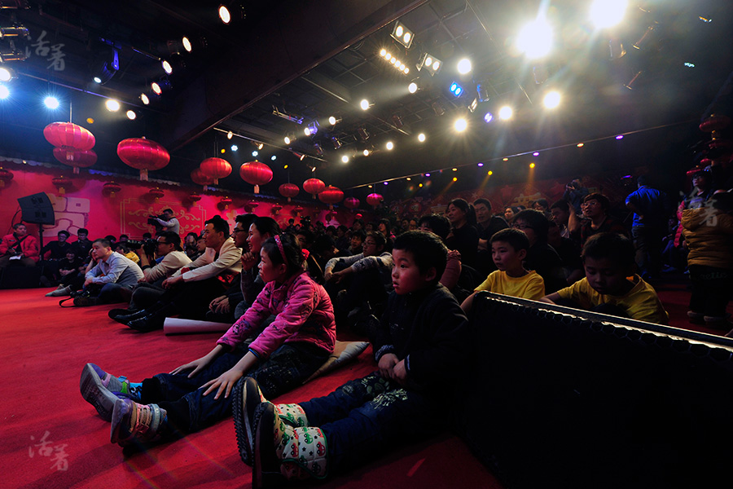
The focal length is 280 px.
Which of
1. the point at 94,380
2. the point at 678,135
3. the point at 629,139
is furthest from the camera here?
the point at 629,139

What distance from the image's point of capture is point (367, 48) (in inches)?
187

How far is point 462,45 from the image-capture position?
4.75m

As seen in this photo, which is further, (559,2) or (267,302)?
(559,2)

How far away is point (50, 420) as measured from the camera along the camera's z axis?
142cm

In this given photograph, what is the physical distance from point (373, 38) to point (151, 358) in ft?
16.4

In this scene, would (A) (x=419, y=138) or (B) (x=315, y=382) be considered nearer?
(B) (x=315, y=382)

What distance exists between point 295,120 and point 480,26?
4.23 metres

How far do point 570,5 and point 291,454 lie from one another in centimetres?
523

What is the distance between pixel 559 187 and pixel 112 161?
12770mm

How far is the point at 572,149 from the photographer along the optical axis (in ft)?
26.2

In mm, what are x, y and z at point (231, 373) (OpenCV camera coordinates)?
(-642, 615, 1348)

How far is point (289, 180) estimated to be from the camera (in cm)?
1143

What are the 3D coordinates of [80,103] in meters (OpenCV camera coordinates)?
(-6.47, -3.17, 6.39)

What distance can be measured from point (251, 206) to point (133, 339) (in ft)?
26.7

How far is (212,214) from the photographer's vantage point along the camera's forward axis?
31.8 feet

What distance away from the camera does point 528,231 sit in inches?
89.4

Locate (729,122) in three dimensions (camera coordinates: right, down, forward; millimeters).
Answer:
(5000, -1678, 3900)

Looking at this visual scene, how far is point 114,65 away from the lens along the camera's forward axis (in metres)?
4.45

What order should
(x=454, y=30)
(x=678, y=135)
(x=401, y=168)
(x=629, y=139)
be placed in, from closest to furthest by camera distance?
(x=454, y=30), (x=678, y=135), (x=629, y=139), (x=401, y=168)

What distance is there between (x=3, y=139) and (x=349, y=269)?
29.8 feet

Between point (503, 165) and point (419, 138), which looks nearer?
point (419, 138)

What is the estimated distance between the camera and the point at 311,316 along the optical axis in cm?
174
